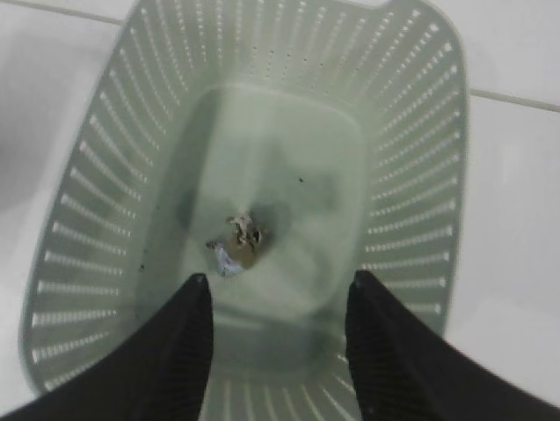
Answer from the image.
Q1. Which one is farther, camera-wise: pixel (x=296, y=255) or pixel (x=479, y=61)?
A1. pixel (x=479, y=61)

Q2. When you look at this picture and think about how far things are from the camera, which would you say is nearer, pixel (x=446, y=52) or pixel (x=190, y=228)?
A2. pixel (x=446, y=52)

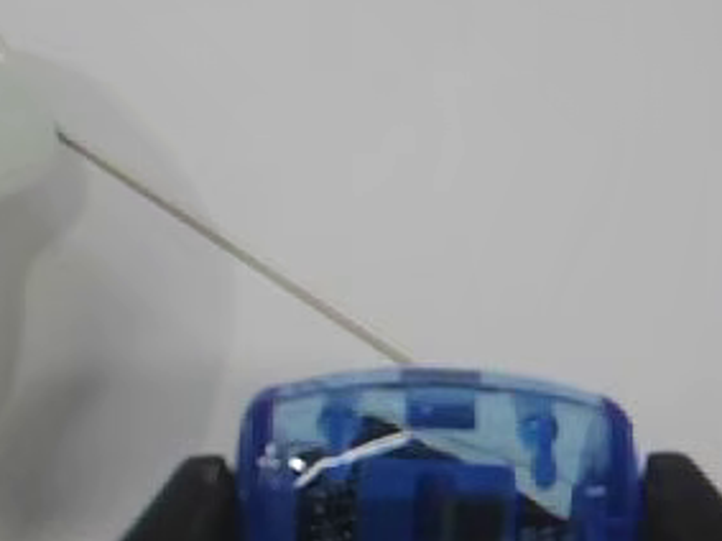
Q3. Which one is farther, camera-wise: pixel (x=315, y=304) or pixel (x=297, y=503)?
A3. pixel (x=315, y=304)

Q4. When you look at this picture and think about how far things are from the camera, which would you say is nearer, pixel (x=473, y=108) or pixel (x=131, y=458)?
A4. pixel (x=131, y=458)

